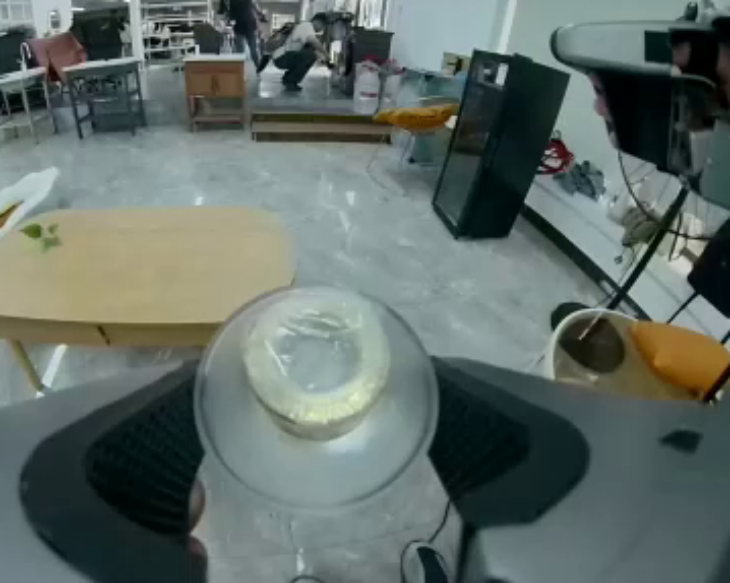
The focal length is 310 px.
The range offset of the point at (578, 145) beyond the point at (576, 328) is 99.2 centimetres.
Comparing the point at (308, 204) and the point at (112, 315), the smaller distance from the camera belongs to the point at (112, 315).
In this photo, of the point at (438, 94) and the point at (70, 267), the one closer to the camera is the point at (70, 267).
